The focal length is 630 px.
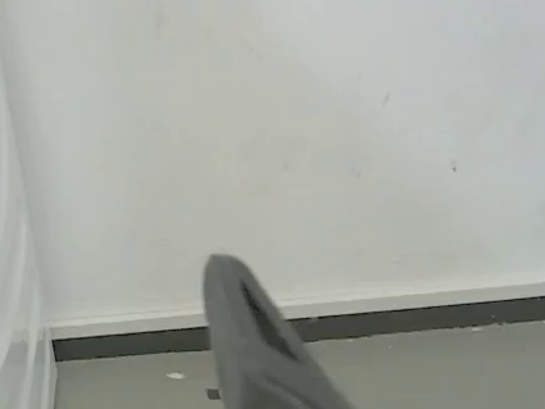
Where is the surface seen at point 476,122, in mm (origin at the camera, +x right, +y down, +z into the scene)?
(243, -102, 916)

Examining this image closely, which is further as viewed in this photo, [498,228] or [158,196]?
[498,228]

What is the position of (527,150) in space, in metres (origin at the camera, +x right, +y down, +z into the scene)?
(0.311, -0.067, 0.948)

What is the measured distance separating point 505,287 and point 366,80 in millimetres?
376

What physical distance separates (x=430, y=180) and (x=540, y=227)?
178 mm

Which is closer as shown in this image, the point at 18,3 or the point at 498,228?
the point at 18,3

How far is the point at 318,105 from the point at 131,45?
9.71 inches

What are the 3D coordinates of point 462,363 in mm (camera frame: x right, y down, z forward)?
(244, 215, 956)

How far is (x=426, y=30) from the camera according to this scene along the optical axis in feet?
2.799

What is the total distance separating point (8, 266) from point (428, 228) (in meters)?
0.580

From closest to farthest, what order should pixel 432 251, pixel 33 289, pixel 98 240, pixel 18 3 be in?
pixel 18 3 < pixel 33 289 < pixel 98 240 < pixel 432 251

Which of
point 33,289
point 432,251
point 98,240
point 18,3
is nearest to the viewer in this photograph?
point 18,3

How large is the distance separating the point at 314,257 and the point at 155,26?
1.259ft

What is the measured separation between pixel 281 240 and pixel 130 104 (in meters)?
0.282

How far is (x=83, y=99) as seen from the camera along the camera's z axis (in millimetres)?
776

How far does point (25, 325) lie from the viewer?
67.2 cm

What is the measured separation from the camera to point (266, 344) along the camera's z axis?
3.81 inches

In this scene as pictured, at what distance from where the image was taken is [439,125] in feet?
2.966

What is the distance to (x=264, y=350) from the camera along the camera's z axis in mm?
95

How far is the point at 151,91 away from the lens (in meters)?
0.794

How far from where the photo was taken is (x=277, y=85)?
0.830m

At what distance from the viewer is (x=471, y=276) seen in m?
1.003
